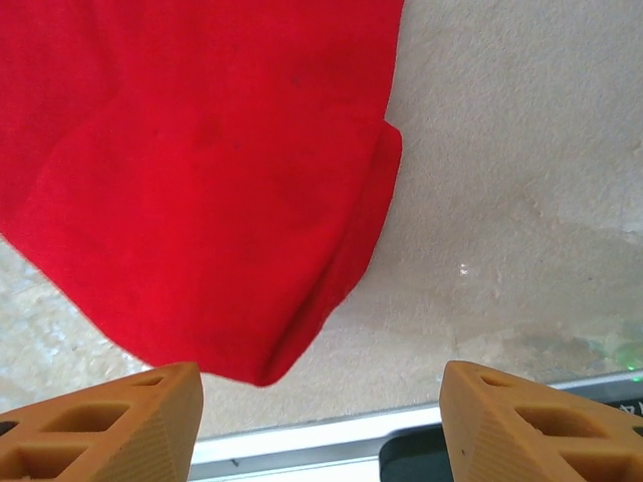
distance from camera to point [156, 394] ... 7 centimeters
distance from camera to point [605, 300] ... 12 centimeters
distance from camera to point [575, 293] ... 12 centimeters
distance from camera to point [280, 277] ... 12 centimeters
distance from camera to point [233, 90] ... 12 centimeters
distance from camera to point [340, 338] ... 13 centimeters
